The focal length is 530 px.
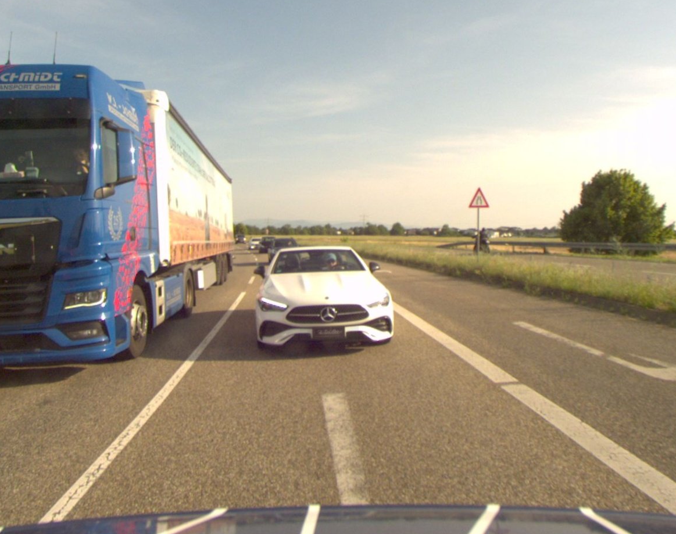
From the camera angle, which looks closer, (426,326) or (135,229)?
(135,229)

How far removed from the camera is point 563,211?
35.7m

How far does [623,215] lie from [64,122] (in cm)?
3314

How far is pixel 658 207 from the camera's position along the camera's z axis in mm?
34145

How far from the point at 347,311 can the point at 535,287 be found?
7935 millimetres

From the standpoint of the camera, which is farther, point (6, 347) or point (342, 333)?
point (342, 333)

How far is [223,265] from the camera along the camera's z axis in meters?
17.8

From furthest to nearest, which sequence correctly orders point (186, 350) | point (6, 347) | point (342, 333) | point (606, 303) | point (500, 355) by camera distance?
1. point (606, 303)
2. point (186, 350)
3. point (500, 355)
4. point (342, 333)
5. point (6, 347)

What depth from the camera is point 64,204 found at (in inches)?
215

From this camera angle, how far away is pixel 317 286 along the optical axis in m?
7.62

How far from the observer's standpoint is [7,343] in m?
5.44

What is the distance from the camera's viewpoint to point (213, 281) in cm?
1491

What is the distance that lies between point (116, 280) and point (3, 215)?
1.37m

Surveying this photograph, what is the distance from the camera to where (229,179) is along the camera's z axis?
67.0 ft

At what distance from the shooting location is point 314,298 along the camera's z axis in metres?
6.99

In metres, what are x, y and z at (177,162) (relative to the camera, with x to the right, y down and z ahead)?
(-3.01, -1.95, 9.63)

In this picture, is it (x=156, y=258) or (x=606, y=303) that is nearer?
(x=156, y=258)

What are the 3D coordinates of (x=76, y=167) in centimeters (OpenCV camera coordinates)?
(-318, -121, 620)

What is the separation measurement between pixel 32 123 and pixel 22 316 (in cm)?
208

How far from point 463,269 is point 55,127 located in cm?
1499

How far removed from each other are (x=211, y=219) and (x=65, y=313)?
8.94m

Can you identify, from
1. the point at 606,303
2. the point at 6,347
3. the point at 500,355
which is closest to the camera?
the point at 6,347

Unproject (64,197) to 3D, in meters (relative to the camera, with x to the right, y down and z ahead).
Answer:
(-2.93, -0.75, 5.49)
